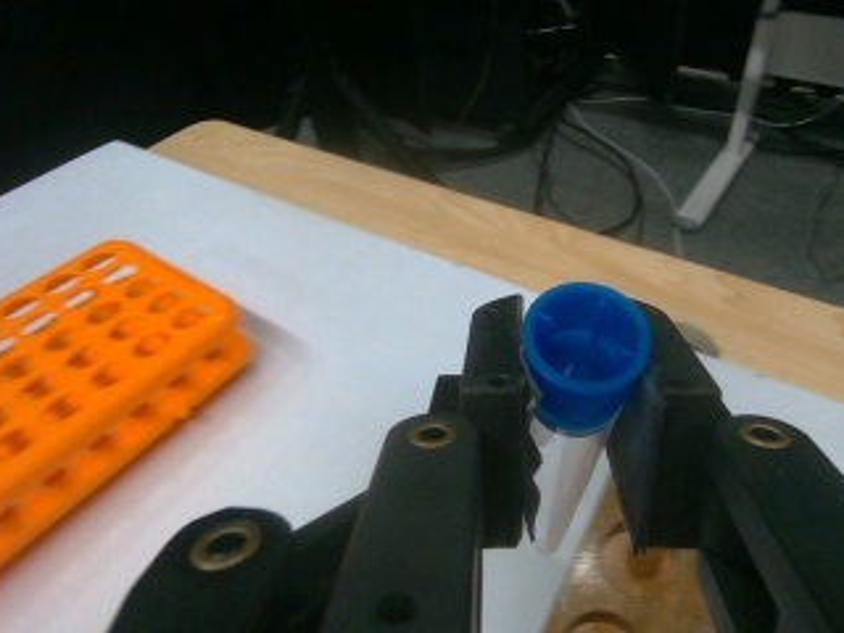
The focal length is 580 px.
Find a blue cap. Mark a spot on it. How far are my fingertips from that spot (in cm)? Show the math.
Where the fingertips would meet: pixel (553, 349), depth ≈ 11.2 cm
Blue cap: pixel (589, 338), depth ≈ 8.4 cm
Forward = object depth − fingertip depth = 8.4 − 11.2 = -2.8 cm
Right of the fingertips ≈ 0.3 cm
Down from the fingertips ≈ -0.3 cm
Distance = √(forward² + right² + down²) = √((-2.8)² + 0.3² + (-0.3)²) = 2.8 cm
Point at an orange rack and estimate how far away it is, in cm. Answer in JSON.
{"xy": [90, 360], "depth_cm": 29.0}
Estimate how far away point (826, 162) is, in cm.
159.2
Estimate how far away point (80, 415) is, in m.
0.257
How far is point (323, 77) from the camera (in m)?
1.481
